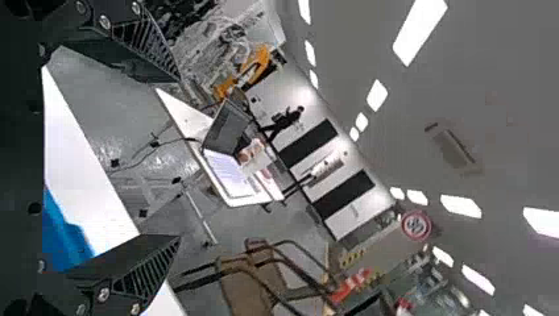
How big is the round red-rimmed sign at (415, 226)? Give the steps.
Real size ≈ 45.5 cm
Edge pixels: (415, 211), (415, 240)
Apparent size = 240 − 211 = 29 px
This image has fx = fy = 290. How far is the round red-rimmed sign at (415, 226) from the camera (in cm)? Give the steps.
Distance from the camera = focal length × real size ÷ apparent size = 290 × 45.5 ÷ 29 = 455.0 cm
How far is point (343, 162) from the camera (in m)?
9.053
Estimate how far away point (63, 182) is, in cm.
38.9
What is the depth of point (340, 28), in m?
4.711
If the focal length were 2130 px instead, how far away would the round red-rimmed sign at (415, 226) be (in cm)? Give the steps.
Distance from the camera = focal length × real size ÷ apparent size = 2130 × 45.5 ÷ 29 = 3341.9 cm
